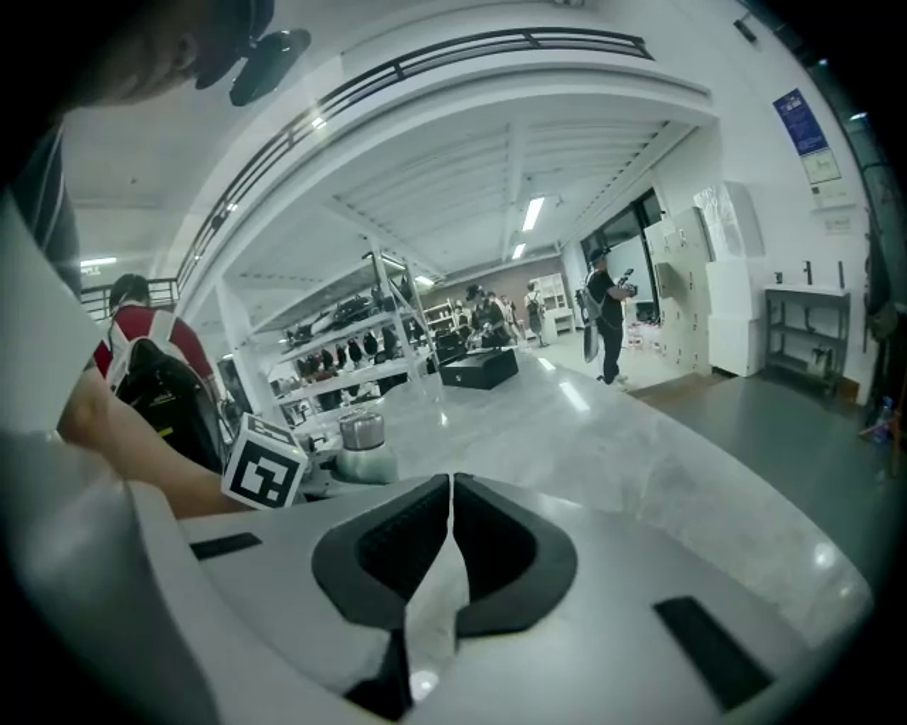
object width the lid located at (360, 429): 5.0 centimetres
Distance (the lid located at (360, 429), the black box located at (479, 371)): 43.3 centimetres
the black box located at (479, 371) distance to camera: 61.8 centimetres
camera depth of the lid located at (360, 429): 23.0 centimetres
